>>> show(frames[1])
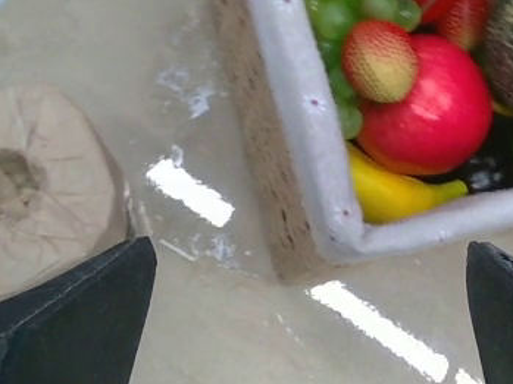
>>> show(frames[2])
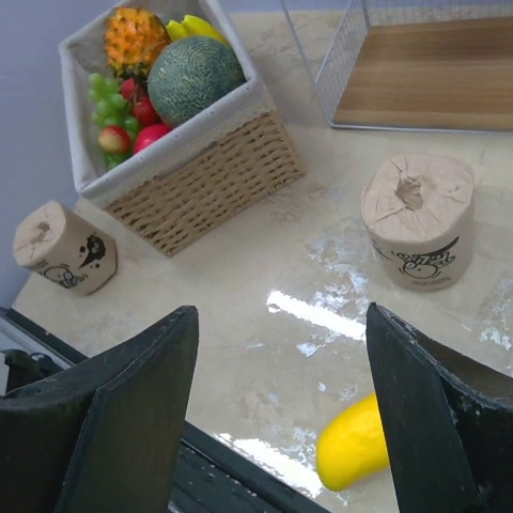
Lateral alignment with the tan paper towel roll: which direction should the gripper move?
right
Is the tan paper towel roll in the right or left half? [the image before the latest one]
left
